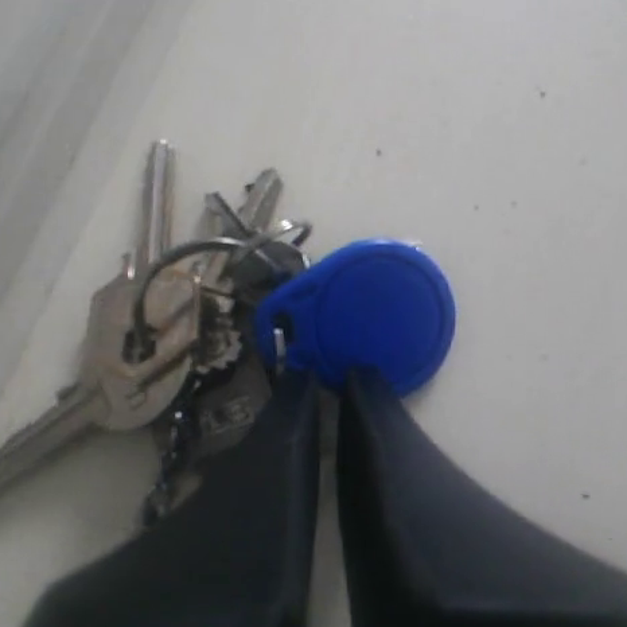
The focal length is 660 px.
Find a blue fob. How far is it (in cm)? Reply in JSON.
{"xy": [373, 306], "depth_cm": 12.4}
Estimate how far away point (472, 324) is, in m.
0.131
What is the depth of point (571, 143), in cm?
14.0
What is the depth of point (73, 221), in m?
0.142
